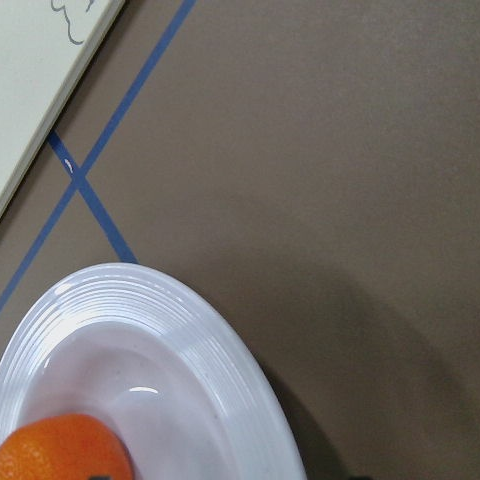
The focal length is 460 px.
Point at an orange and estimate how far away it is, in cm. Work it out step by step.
Position in the image: (66, 447)
Edge pixels: (0, 447), (122, 447)
Span in pixels = 122 - 0 = 122 px
Actual span ≈ 5.5 cm
Distance from the camera = focal length · actual span / span in pixels = 460 · 5.5 / 122 = 20.7 cm
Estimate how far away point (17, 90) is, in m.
0.394
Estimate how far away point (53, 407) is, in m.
0.247
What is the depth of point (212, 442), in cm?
19.1
